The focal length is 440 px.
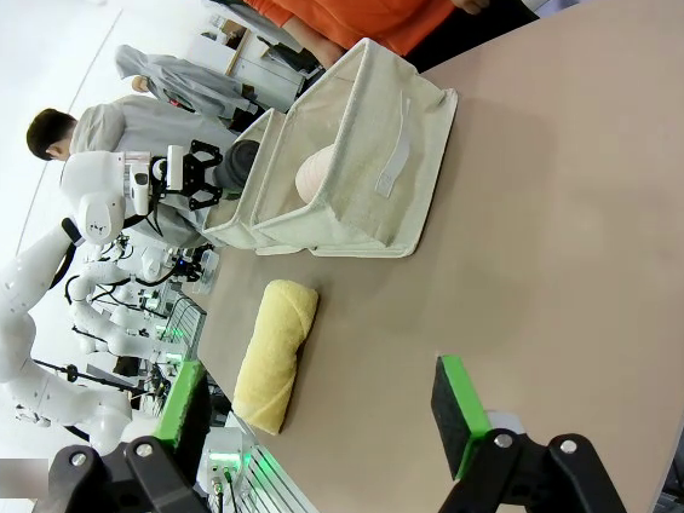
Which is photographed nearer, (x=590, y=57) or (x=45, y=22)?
(x=590, y=57)

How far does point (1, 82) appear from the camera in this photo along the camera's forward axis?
3.682 meters

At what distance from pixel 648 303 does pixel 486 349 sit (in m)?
0.147

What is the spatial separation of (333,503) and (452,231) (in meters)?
0.331

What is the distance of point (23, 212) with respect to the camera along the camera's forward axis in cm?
399.7

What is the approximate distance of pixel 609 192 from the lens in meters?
0.288

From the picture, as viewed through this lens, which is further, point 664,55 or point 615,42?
point 615,42

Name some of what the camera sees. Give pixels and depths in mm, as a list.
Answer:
- yellow towel [274,352]: 595 mm

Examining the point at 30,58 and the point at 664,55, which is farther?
the point at 30,58

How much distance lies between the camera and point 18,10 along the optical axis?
11.961ft

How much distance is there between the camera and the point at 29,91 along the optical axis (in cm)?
389.5

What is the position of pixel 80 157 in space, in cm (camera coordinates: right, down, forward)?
(-48.2, -18.4, 69.7)

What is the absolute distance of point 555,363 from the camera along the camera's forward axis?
11.39 inches

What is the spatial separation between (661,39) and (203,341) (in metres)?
1.177

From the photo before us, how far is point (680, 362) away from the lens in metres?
0.205

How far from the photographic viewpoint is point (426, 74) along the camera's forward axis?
57.8 centimetres

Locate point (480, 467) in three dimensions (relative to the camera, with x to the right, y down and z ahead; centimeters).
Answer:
(3.2, 4.8, 8.9)

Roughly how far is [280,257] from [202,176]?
0.711 ft
